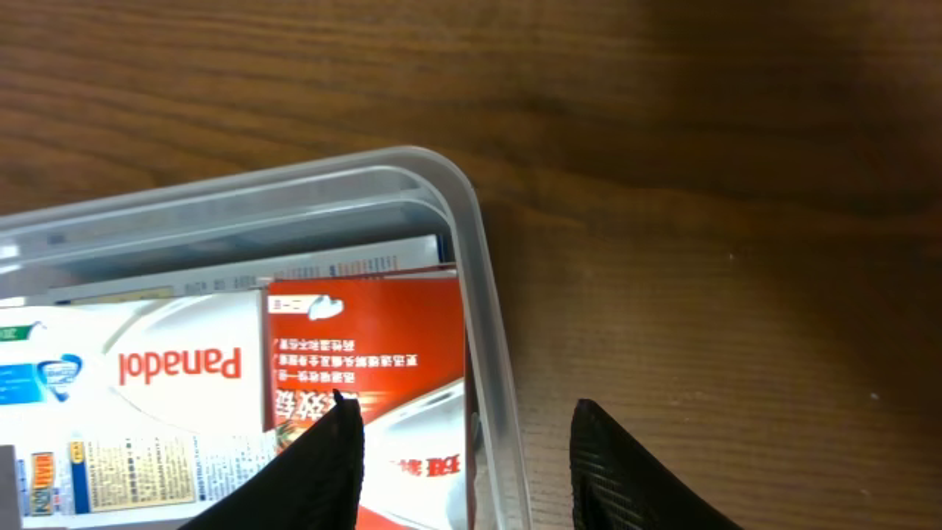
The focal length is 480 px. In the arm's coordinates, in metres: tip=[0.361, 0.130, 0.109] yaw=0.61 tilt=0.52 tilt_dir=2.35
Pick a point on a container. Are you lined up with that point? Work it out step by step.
Container: pixel (390, 193)
Going straight down, the gripper lands at: (492, 363)
Offset right in the picture ≈ -0.047 m
Offset up in the picture ≈ 0.076 m
Picture right, in the arm's axes = (cos(yaw), sin(yaw)) = (cos(0.61), sin(0.61)) = (0.820, 0.573)
Picture up, in the arm's axes = (-sin(yaw), cos(yaw)) = (-0.573, 0.820)
Move = offset right × picture right + offset up × picture up = -0.047 × (0.820, 0.573) + 0.076 × (-0.573, 0.820) = (-0.082, 0.035) m
Goal = tip + move = (0.361, 0.130) + (-0.082, 0.035) = (0.279, 0.165) m
Length of the move = √((-0.082)² + 0.035²) = 0.089 m
Lined up (within 0.02 m)? 0.089 ≥ 0.02, so no
